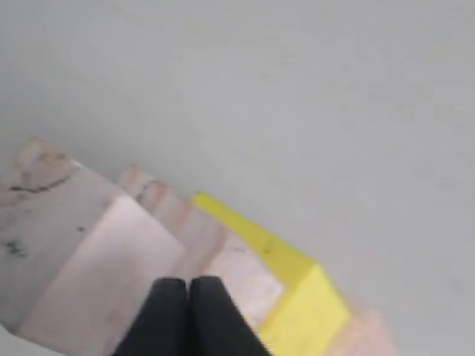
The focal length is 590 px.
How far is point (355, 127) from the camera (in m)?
0.38
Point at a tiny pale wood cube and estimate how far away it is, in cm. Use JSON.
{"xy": [57, 251], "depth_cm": 14.1}
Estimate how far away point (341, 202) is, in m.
0.36
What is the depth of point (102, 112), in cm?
48.9
